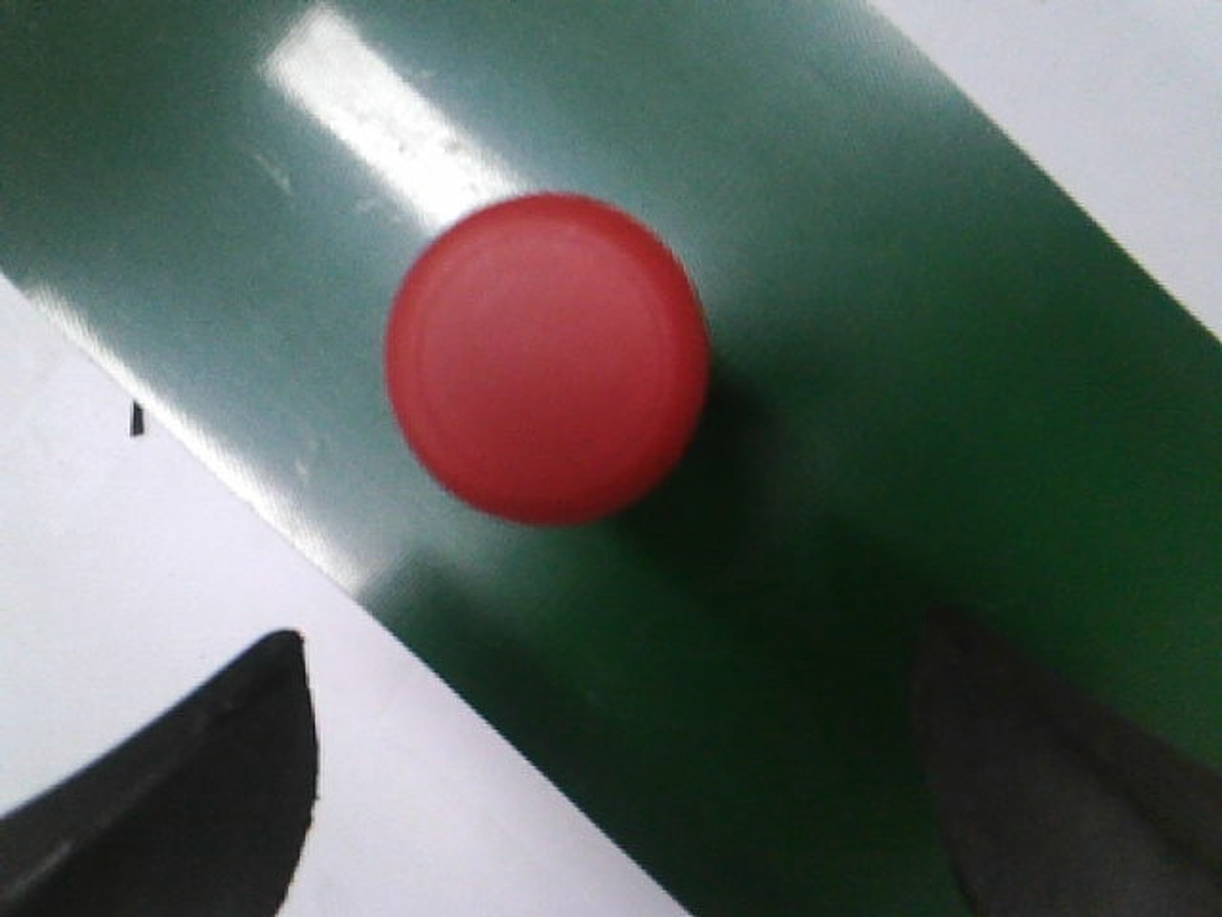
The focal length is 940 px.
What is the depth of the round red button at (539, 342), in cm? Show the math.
Actual size ≈ 3.4 cm
Opposite edges: (475, 214), (621, 506)
Size in pixels = sqrt((621 - 475)^2 + (506 - 214)^2) = 326 px
Depth = focal length * actual size / size in pixels = 940 * 3.4 / 326 = 9.8 cm
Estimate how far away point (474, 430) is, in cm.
9.6
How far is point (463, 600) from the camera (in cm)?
18.4
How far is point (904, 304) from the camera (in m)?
0.176
